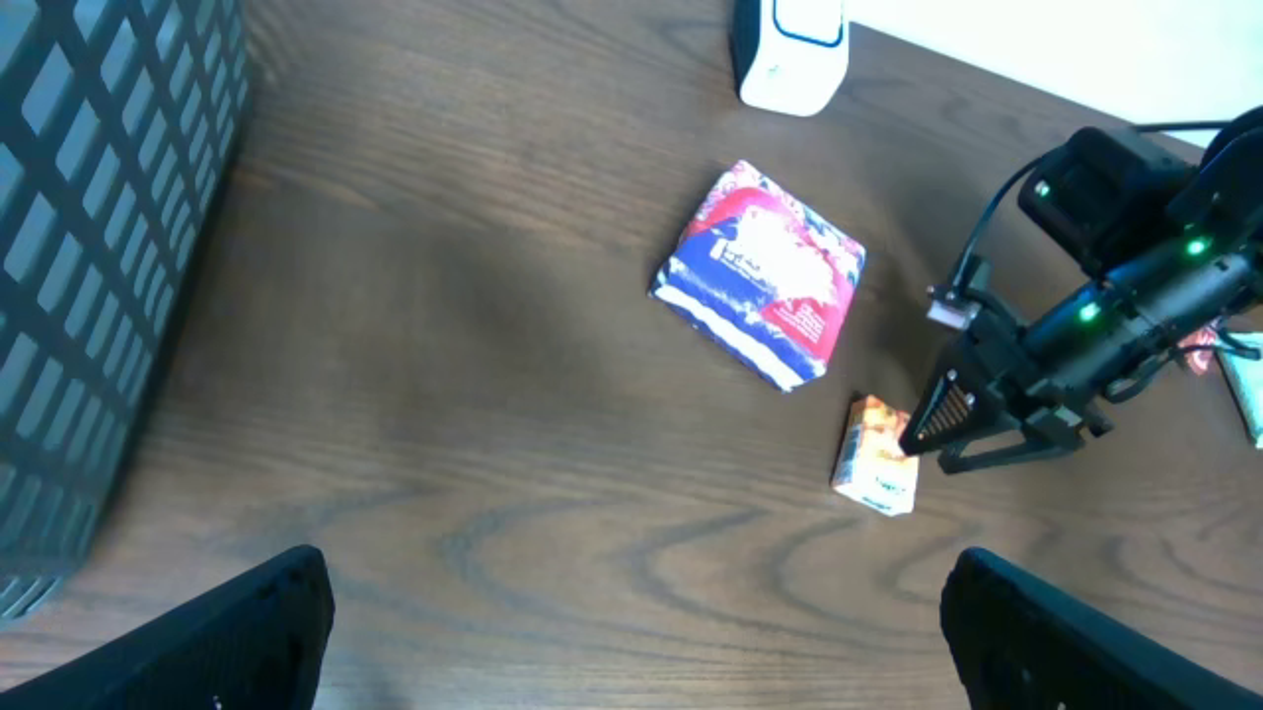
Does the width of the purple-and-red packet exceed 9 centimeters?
Yes.

